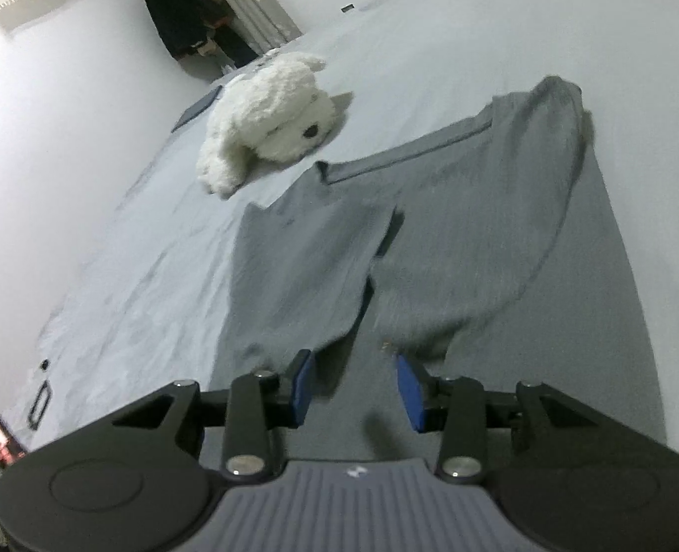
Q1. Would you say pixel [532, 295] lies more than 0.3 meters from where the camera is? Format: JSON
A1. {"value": false}

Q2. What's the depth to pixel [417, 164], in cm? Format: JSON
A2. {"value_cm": 28.9}

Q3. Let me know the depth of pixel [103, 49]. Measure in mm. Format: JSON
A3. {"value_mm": 1474}

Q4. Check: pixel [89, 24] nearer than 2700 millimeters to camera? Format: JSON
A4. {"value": true}

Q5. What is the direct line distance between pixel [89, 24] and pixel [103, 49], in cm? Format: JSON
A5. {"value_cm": 21.8}

